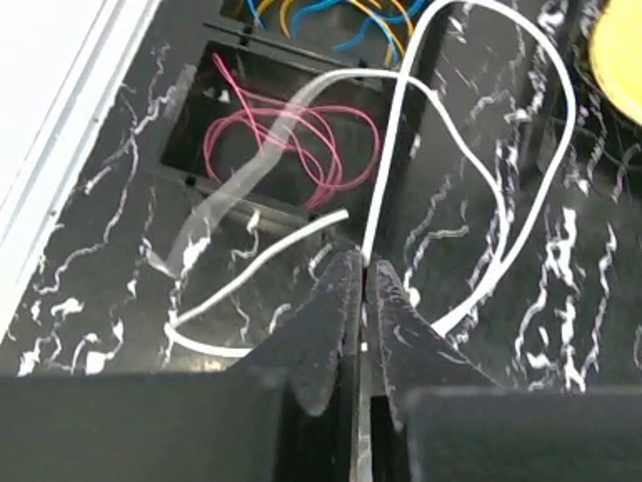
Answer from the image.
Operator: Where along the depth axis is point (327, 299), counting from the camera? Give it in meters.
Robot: ~0.112m
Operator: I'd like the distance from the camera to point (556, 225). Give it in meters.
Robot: ~0.532m
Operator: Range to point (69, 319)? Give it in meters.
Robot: ~0.518m
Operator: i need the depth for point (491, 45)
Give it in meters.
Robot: ~0.561m
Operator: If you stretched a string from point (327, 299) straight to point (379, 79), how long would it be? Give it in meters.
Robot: ~0.407m
